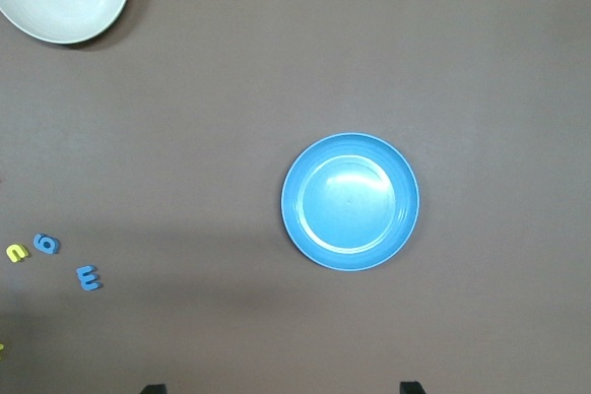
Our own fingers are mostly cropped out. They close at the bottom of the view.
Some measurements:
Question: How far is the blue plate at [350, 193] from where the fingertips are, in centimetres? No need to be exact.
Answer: About 44 centimetres from the blue plate at [350, 193].

